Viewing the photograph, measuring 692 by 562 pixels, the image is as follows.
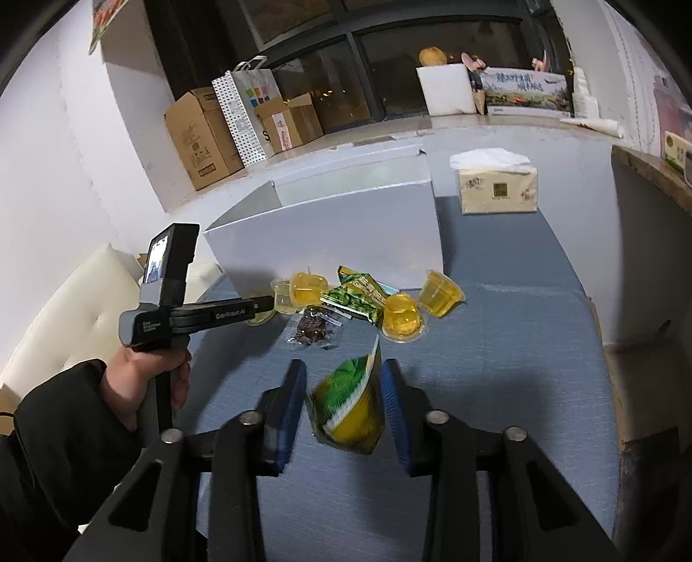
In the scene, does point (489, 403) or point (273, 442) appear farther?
point (489, 403)

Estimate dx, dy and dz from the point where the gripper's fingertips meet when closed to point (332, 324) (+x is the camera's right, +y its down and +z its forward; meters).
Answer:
(-0.010, -0.010, 0.146)

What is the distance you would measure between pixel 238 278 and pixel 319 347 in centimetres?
16.7

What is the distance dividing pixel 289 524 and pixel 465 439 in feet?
0.51

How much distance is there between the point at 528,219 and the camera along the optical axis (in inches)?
12.78

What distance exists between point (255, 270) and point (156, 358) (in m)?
0.18

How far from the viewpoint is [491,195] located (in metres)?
0.34

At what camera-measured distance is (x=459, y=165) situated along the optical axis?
336mm

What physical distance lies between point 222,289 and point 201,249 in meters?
0.58

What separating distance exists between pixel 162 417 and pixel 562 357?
0.36 metres

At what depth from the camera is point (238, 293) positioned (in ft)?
1.23

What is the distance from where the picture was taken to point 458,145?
0.43 metres

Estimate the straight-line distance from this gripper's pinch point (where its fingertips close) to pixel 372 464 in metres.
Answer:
0.09

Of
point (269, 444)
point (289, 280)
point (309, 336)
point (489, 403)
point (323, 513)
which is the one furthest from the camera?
point (289, 280)

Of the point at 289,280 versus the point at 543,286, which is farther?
the point at 289,280

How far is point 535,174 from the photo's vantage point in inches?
11.33

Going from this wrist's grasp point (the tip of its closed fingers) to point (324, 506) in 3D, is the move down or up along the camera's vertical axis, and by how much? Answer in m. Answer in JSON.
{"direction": "down", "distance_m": 0.107}

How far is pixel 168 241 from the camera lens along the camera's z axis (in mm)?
199

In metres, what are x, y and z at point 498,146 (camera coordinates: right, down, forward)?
(0.311, -0.303, 0.396)

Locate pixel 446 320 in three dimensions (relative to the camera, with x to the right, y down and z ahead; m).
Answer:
(0.100, 0.020, 0.238)

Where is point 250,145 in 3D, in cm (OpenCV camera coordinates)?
(-33.2, -55.9, 81.6)

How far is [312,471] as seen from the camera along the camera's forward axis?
0.548ft

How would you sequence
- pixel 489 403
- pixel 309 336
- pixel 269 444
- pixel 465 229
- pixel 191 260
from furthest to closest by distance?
1. pixel 465 229
2. pixel 309 336
3. pixel 191 260
4. pixel 489 403
5. pixel 269 444

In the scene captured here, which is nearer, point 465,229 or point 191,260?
point 191,260

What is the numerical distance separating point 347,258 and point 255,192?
0.25m

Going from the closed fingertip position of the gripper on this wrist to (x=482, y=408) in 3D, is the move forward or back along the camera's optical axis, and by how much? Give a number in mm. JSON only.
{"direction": "forward", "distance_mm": 35}

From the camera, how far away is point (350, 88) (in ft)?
2.70
